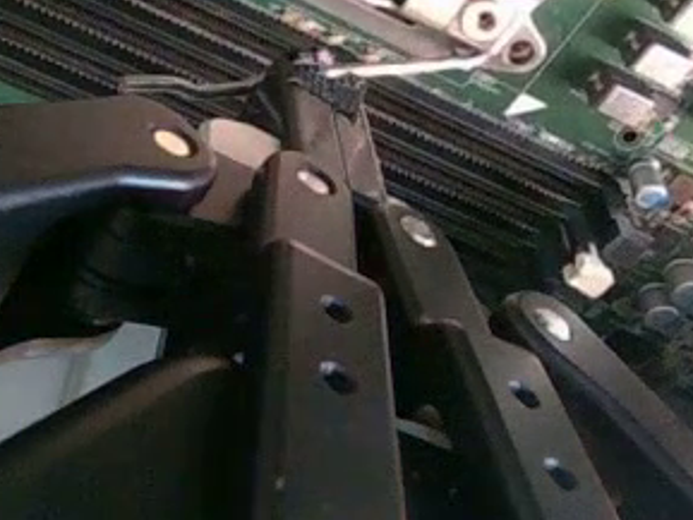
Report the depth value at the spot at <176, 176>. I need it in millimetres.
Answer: 106 millimetres.
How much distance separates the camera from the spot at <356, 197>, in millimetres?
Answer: 130 millimetres.
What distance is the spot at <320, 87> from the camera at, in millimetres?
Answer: 155 millimetres.
